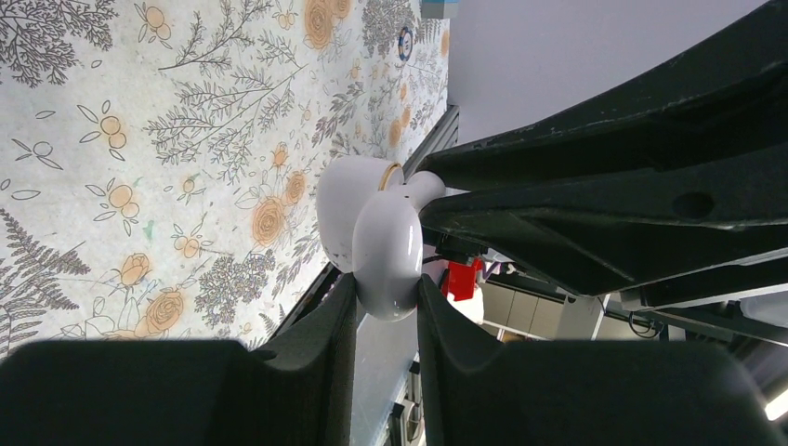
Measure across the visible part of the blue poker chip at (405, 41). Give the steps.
Actual size: about 3.9 cm
Endpoints: (405, 27), (405, 60)
Size in the image = 60 - 27 = 33 px
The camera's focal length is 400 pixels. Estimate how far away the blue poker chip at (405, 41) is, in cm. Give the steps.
Distance from the camera = focal length * actual size / size in the image = 400 * 3.9 / 33 = 47.3 cm
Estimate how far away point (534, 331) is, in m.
4.34
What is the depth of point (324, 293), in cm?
45.9
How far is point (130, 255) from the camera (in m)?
0.22
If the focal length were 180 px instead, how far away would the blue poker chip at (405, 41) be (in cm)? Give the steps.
Distance from the camera = focal length * actual size / size in the image = 180 * 3.9 / 33 = 21.3 cm
